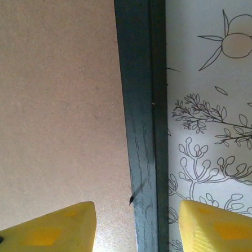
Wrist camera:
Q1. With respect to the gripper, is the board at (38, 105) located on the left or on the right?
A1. left

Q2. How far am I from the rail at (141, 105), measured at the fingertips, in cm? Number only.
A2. 4.7

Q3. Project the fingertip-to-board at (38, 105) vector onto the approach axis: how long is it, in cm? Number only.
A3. 7.4

